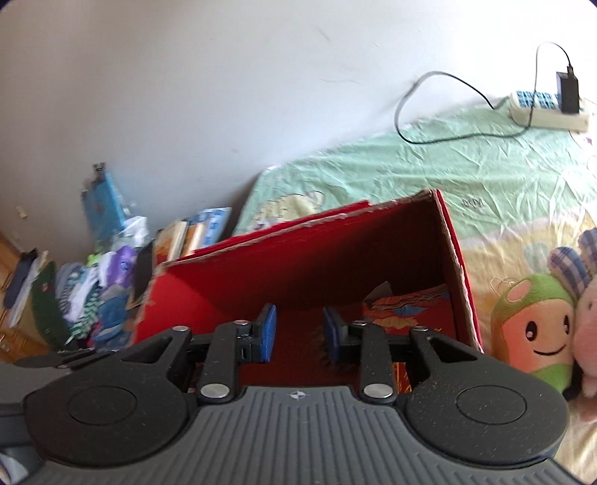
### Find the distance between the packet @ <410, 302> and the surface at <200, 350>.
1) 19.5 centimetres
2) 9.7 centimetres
1) 19.5 centimetres

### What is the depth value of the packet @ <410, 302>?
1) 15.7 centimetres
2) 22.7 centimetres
2) 22.7 centimetres

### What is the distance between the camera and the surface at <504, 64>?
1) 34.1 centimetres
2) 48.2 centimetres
1) 34.1 centimetres

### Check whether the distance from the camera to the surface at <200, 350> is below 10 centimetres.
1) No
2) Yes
2) Yes

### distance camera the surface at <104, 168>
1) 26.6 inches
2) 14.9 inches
1) 26.6 inches

